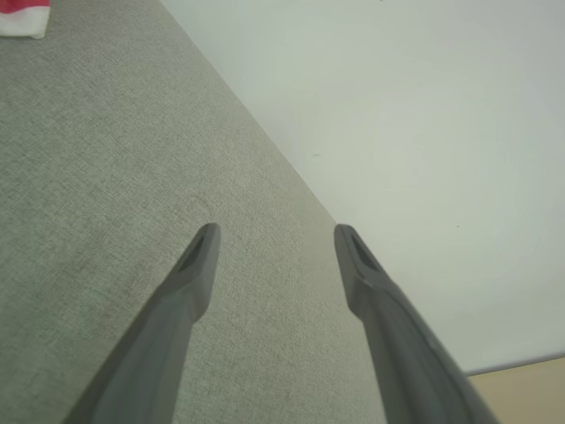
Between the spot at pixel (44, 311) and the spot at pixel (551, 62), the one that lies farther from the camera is the spot at pixel (551, 62).
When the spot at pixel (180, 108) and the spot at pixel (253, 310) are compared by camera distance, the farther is the spot at pixel (180, 108).
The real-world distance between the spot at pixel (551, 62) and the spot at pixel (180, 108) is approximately 683 mm.
